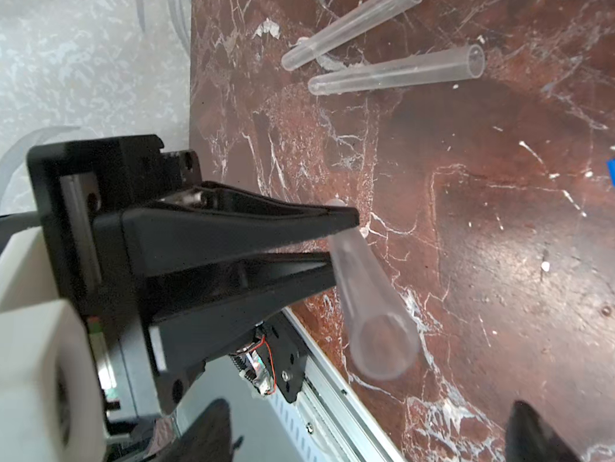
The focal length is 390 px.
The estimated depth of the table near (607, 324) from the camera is 6.2 inches.
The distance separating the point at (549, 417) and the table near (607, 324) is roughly 2.3 inches.
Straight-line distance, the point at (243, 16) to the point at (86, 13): 10.2 inches.
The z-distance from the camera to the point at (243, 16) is 15.6 inches.
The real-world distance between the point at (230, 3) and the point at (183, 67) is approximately 8.8 inches.
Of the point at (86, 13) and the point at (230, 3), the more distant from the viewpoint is the point at (86, 13).
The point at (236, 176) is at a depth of 18.6 inches.
